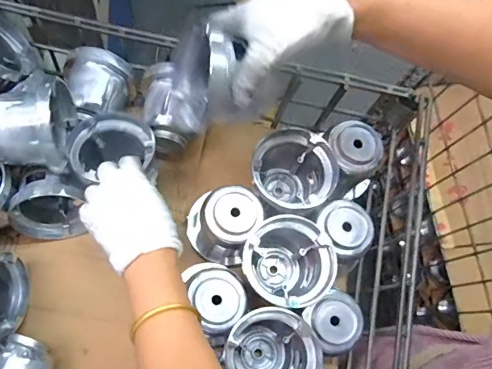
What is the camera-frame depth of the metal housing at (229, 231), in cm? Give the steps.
Opposite edges: (225, 186), (226, 266)
Actual size across the line of sight ~ 9.1 cm
Size in pixels = sqrt((226 - 225)**2 + (266 - 186)**2) = 80 px
Focal length ~ 420 px
Distance = focal length * actual size / size in pixels = 420 * 9.1 / 80 = 47.8 cm
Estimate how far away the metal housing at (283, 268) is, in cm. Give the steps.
Opposite edges: (241, 263), (337, 263)
Actual size across the line of sight ~ 10.7 cm
Size in pixels = 337 - 241 = 96 px
Distance = focal length * actual size / size in pixels = 420 * 10.7 / 96 = 46.8 cm
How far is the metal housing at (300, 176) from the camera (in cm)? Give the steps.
Opposite edges: (251, 170), (339, 170)
Actual size across the line of sight ~ 10.3 cm
Size in pixels = 339 - 251 = 88 px
Distance = focal length * actual size / size in pixels = 420 * 10.3 / 88 = 49.2 cm
